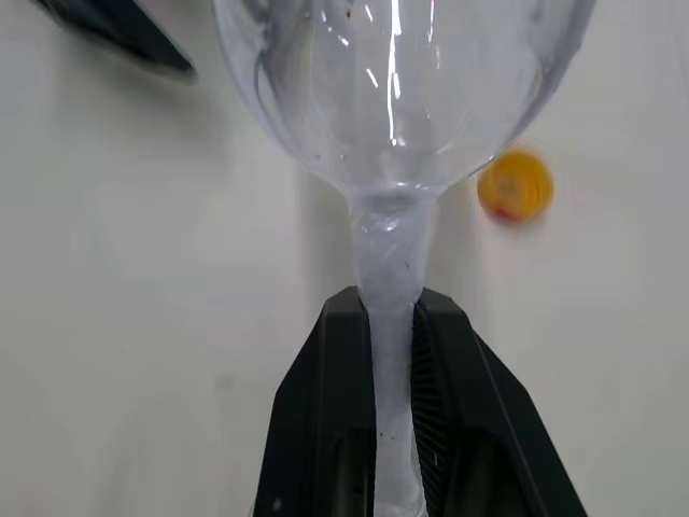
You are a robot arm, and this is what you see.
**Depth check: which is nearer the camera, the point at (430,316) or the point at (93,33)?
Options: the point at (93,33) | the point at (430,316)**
the point at (430,316)

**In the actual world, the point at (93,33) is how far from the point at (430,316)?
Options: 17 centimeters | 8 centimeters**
17 centimeters

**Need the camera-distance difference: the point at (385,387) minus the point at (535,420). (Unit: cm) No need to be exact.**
2 centimeters

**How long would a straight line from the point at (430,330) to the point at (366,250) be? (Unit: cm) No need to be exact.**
2 centimeters

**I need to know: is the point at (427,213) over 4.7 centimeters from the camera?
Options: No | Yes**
Yes

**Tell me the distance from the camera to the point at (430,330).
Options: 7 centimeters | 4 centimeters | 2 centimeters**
7 centimeters

